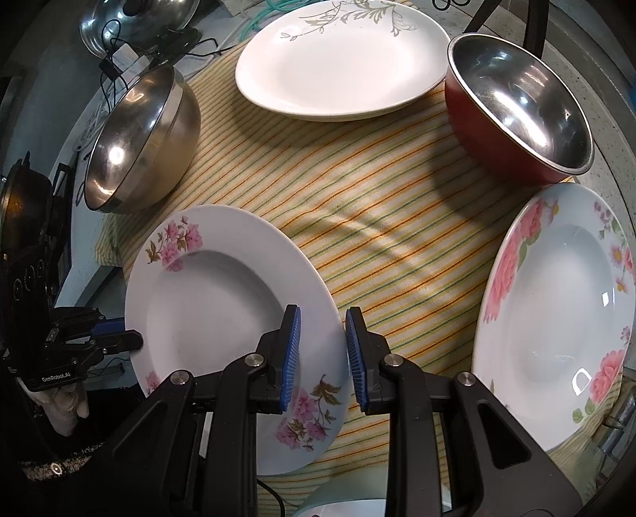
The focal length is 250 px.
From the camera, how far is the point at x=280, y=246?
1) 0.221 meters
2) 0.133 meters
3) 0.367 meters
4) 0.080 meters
2
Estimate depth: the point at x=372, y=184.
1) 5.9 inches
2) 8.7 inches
1
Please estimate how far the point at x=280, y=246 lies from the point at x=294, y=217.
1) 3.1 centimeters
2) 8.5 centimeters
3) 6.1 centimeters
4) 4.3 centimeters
1
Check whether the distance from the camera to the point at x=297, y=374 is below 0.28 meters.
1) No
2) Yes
2
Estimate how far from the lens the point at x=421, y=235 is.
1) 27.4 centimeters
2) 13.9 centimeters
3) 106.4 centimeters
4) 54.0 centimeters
2
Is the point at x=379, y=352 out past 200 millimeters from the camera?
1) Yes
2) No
2
